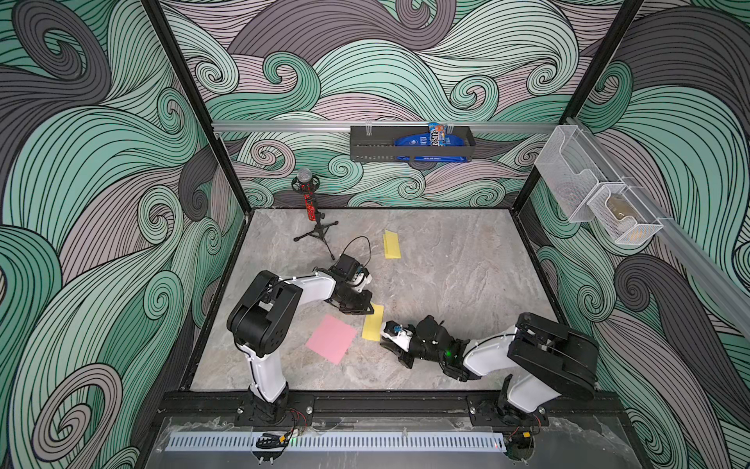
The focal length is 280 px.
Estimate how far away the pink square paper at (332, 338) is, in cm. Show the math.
True span: about 12.4 cm
Endpoints: (315, 328), (349, 348)
Apparent span = sqrt((349 - 315)^2 + (348 - 328)^2) = 39 px
Depth = focal length * true span / apparent span = 280 * 12.4 / 39 = 89.0 cm
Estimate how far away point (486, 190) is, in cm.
121.6
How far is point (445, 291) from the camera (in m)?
0.98
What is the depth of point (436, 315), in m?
0.93
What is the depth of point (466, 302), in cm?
95.2
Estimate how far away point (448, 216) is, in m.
1.22
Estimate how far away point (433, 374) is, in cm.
80.8
